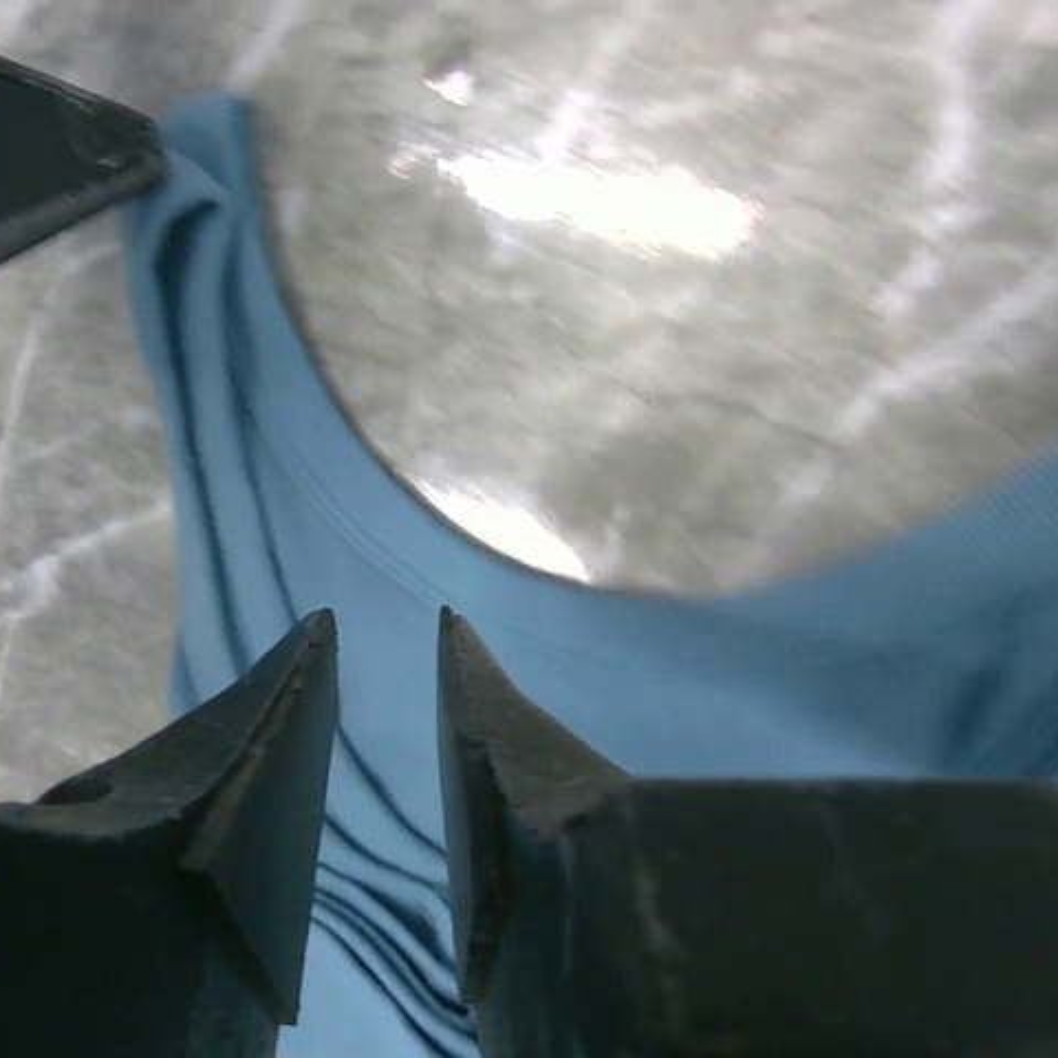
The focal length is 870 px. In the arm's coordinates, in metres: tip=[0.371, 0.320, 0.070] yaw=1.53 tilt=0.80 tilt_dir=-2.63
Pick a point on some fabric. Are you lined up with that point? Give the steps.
Fabric: pixel (933, 655)
Spot straight below the gripper: (506, 561)
Error right in the picture ≈ 0.085 m
Error up in the picture ≈ -0.008 m
Picture right, in the arm's axes = (cos(yaw), sin(yaw)) = (cos(1.53), sin(1.53)) = (0.041, 0.999)
Picture up, in the arm's axes = (-sin(yaw), cos(yaw)) = (-0.999, 0.041)
Move = error right · picture right + error up · picture up = 0.085 · (0.041, 0.999) + (-0.008) · (-0.999, 0.041) = (0.011, 0.085) m
New position = tip + move = (0.371, 0.320) + (0.011, 0.085) = (0.382, 0.405) m
Length of the move = √(0.011² + 0.085²) = 0.086 m
Lined up (within 0.02 m)? 0.086 ≥ 0.02, so no
